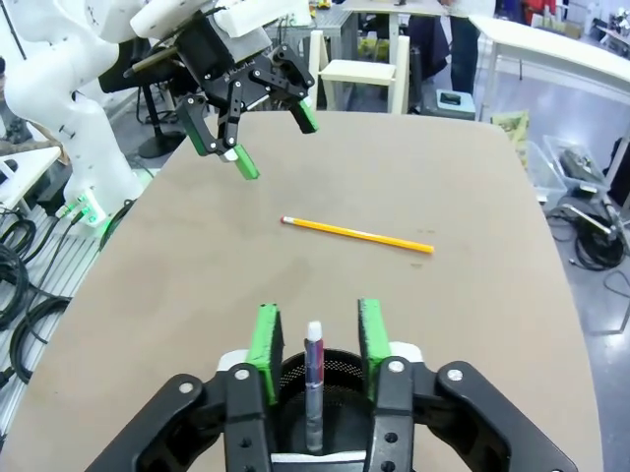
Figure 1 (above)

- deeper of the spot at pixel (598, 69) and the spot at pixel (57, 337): The spot at pixel (598, 69).
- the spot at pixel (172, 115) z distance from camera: 2.648 metres.
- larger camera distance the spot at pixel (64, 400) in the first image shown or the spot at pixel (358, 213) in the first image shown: The spot at pixel (358, 213) in the first image shown.
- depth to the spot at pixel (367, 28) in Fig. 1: 3.160 metres.
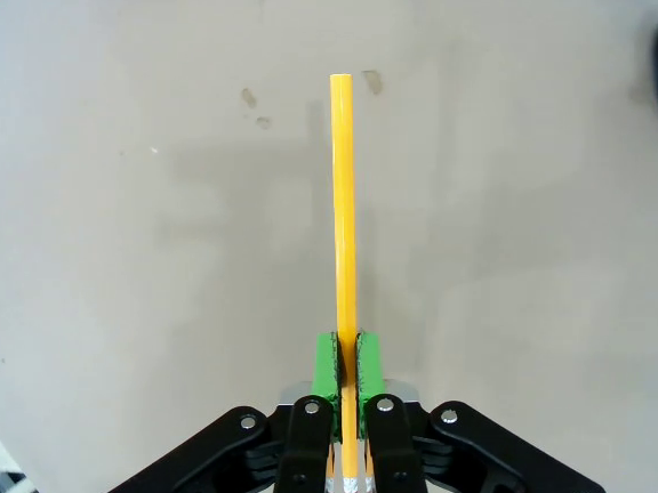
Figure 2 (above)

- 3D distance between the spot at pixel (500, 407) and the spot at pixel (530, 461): 0.148 metres.
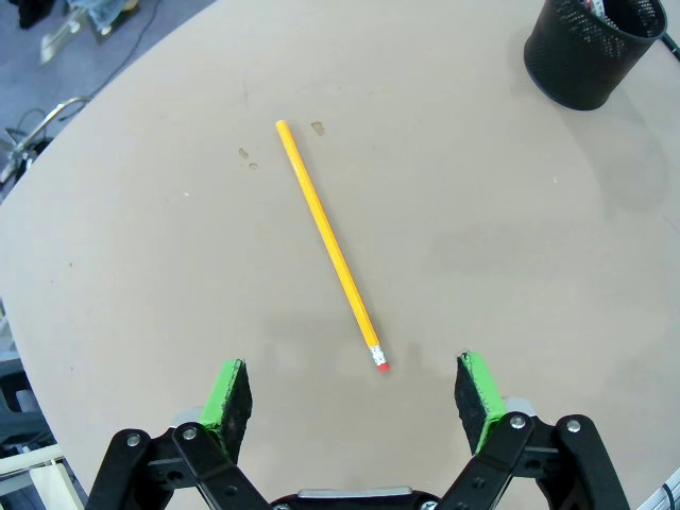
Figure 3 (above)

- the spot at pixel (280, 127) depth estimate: 0.260 metres.
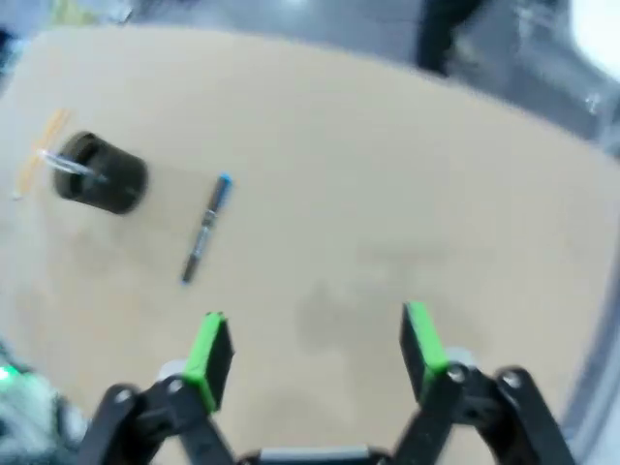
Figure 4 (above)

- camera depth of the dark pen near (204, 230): 0.383 metres.
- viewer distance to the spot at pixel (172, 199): 0.402 metres.
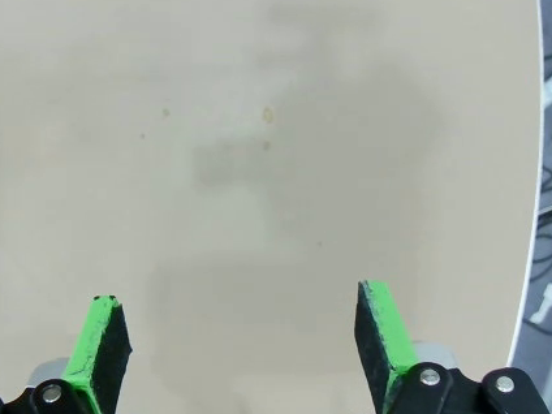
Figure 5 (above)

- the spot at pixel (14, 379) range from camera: 0.417 metres.
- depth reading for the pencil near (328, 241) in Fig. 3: 0.246 metres.
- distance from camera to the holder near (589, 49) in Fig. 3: 0.173 metres.
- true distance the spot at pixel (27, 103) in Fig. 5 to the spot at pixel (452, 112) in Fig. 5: 0.337 metres.
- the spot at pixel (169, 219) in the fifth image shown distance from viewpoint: 0.367 metres.
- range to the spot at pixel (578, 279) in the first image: 1.328 metres.
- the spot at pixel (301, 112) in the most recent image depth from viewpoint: 0.345 metres.
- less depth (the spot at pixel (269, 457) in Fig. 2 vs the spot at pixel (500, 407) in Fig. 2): The spot at pixel (269, 457) in Fig. 2.
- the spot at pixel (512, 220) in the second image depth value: 0.190 metres.
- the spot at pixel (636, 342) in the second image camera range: 0.202 metres.
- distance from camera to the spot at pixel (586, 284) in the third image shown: 0.222 metres.
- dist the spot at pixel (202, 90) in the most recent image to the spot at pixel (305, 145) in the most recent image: 0.087 metres.
